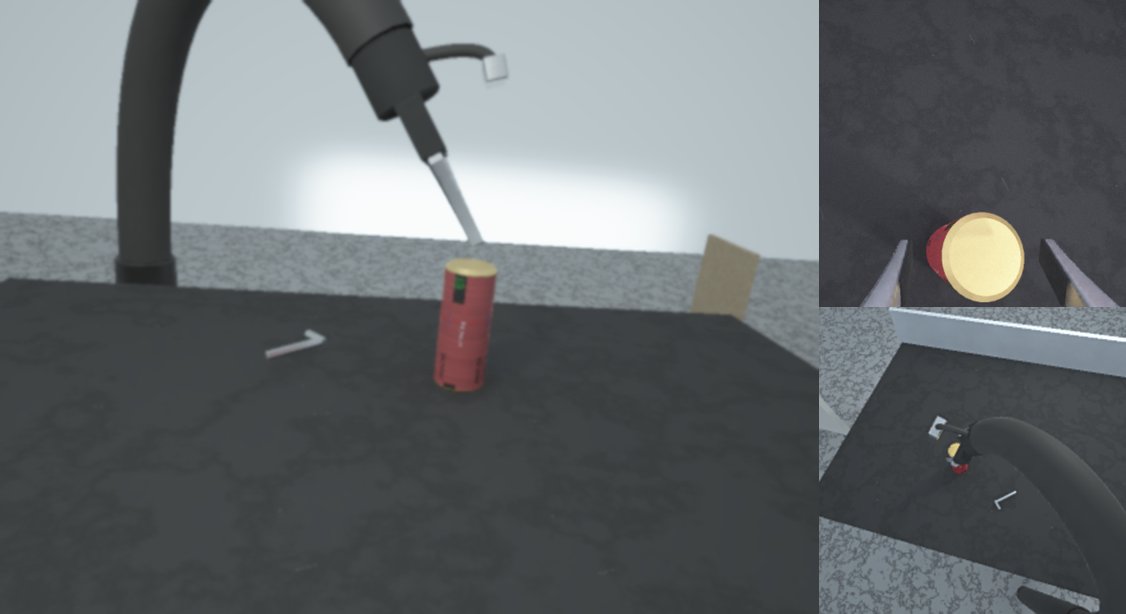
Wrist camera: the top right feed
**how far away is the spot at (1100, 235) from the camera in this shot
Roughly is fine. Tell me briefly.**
It's about 34 centimeters away.

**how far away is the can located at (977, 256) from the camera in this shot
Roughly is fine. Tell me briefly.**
It's about 17 centimeters away.

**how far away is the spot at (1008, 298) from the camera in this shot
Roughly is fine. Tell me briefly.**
It's about 29 centimeters away.

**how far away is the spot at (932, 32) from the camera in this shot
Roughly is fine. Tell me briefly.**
It's about 37 centimeters away.

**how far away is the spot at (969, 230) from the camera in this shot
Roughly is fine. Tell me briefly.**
It's about 17 centimeters away.

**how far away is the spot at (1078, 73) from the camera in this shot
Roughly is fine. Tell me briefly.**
It's about 41 centimeters away.

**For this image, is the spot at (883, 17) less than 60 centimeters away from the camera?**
Yep

